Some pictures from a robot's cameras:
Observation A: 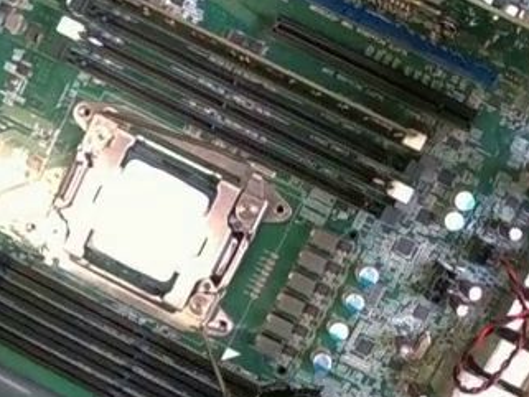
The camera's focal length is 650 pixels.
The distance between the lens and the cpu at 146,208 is 0.27 m.
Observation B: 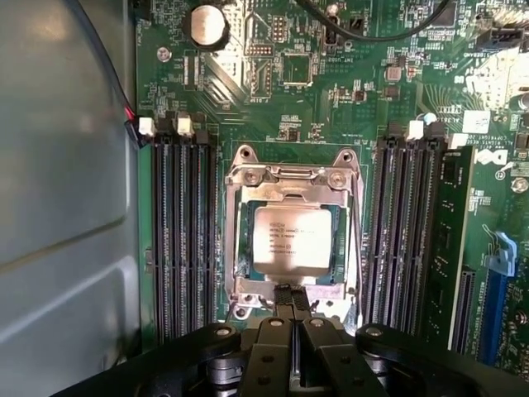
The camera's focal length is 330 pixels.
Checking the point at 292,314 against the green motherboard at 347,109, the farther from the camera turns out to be the green motherboard at 347,109.
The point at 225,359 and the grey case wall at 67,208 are 0.09 m apart.
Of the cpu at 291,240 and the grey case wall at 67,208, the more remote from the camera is the cpu.
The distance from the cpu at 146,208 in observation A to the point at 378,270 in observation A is 0.10 m.
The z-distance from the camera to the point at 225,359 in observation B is 0.09 m.
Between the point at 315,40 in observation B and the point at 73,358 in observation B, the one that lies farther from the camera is the point at 315,40 in observation B.
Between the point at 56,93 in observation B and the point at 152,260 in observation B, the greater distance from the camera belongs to the point at 152,260 in observation B.
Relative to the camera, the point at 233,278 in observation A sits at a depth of 0.28 m.
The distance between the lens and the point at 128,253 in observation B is 0.19 m.
